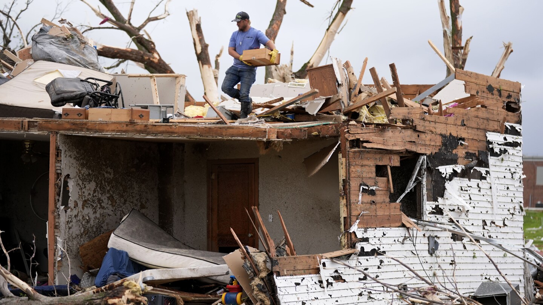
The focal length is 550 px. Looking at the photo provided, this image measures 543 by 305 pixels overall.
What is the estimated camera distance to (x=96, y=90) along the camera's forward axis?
28.0ft

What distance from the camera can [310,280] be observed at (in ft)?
21.0

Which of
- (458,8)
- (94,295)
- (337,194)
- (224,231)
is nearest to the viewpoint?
(94,295)

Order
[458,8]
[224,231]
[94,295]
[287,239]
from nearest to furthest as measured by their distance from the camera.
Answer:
[94,295] → [287,239] → [224,231] → [458,8]

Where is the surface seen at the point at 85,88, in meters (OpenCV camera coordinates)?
(-2.82, -0.98, 8.36)

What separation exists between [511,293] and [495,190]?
5.50 ft

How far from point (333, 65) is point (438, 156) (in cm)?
193

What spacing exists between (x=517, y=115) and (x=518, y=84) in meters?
0.54

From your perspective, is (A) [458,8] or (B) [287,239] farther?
(A) [458,8]

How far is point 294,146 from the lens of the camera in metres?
8.77

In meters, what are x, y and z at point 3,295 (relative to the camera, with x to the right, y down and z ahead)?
(-3.26, 1.75, 6.70)

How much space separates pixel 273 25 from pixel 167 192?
34.3ft

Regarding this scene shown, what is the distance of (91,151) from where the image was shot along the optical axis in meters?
8.40

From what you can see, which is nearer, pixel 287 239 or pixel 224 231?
pixel 287 239

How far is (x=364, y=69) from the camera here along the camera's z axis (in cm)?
831

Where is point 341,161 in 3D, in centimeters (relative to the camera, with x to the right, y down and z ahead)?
(87, 11, 677)

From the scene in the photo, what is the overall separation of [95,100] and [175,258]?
2686 mm

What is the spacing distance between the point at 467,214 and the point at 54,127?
5941mm

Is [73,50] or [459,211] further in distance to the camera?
[73,50]

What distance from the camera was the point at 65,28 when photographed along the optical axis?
10.4 m

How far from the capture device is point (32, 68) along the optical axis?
9.60m

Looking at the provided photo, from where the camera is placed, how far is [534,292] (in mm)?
9539

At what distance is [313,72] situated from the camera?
26.2ft
